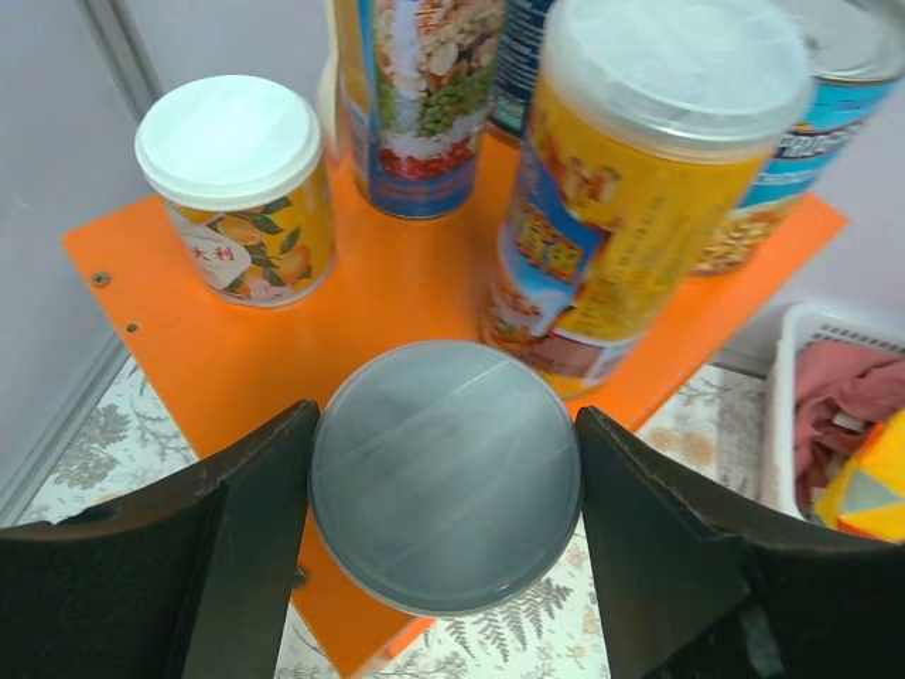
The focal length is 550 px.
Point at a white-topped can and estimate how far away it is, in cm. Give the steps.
Location: (228, 144)
Endpoints: (177, 227), (321, 146)
Size in pixels = √((321 - 177)² + (227 - 146)²) = 165 px
True size ≈ 6.2 cm
Depth = focal length · true size / size in pixels = 550 · 6.2 / 165 = 20.7 cm
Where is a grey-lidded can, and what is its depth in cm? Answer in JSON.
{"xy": [856, 36], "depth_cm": 20.0}
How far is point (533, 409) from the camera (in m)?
0.132
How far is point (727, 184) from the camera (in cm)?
13.2
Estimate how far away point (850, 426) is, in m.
0.567
